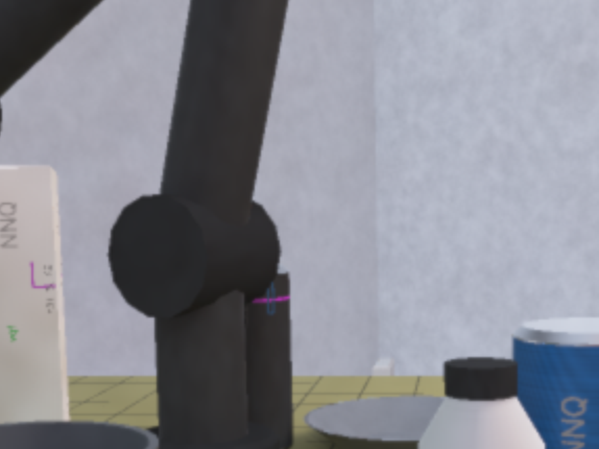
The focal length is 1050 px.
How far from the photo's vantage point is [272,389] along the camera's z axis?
2.386ft

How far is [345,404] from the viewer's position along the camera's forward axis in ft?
2.610

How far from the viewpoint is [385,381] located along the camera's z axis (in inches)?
40.65

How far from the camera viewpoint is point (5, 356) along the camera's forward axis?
47.6cm

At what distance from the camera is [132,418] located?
0.879 meters
